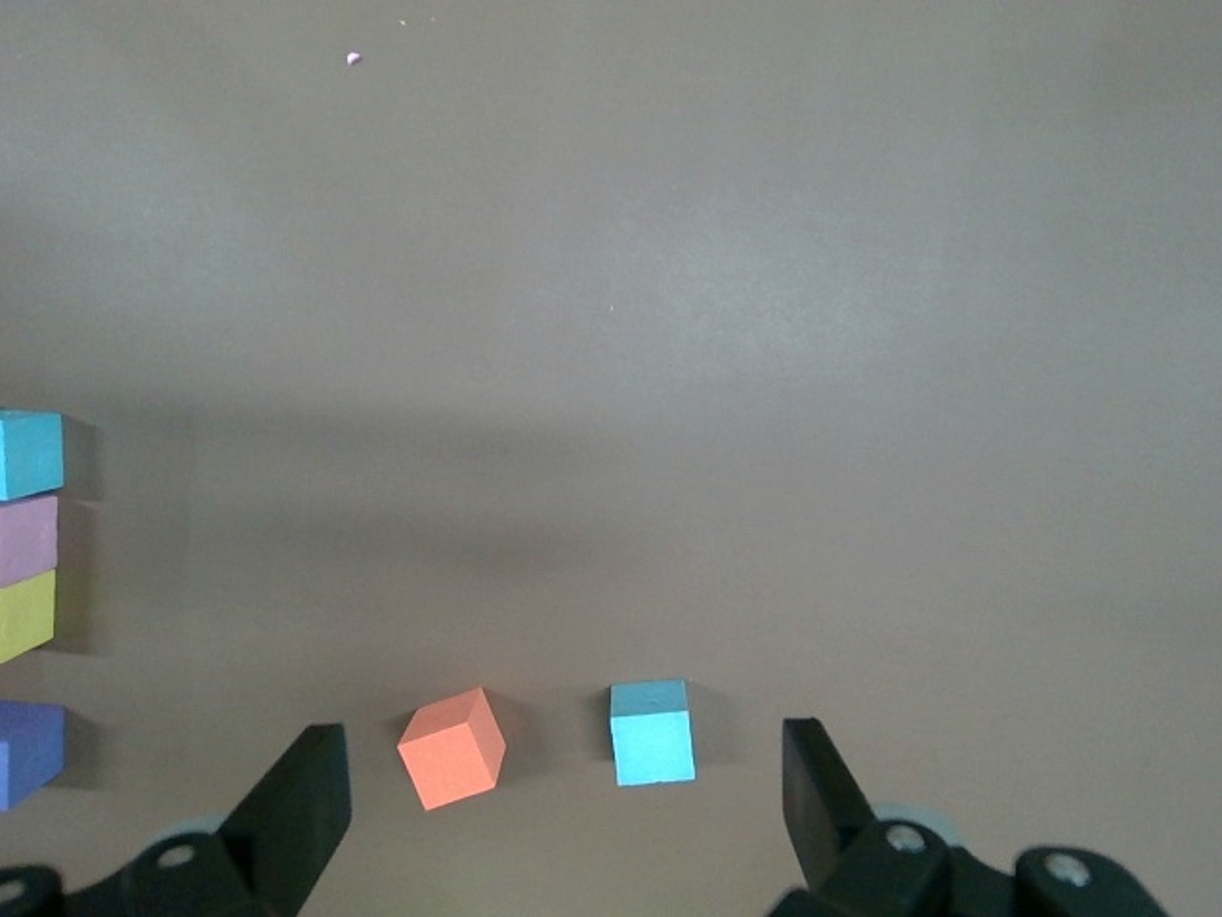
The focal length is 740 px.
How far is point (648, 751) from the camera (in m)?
0.575
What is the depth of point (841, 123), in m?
0.553
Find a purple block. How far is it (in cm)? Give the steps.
Pixel: (27, 520)
Edge pixels: (28, 499), (28, 577)
Apparent size = 577 - 499 = 78 px
Real size ≈ 6.3 cm
Distance = focal length * real size / apparent size = 740 * 6.3 / 78 = 59.8 cm
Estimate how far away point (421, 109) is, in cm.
55.6
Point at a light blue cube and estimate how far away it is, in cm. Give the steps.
Pixel: (652, 715)
Edge pixels: (647, 683), (656, 782)
Apparent size = sqrt((656 - 647)^2 + (782 - 683)^2) = 99 px
Real size ≈ 7.6 cm
Distance = focal length * real size / apparent size = 740 * 7.6 / 99 = 56.8 cm
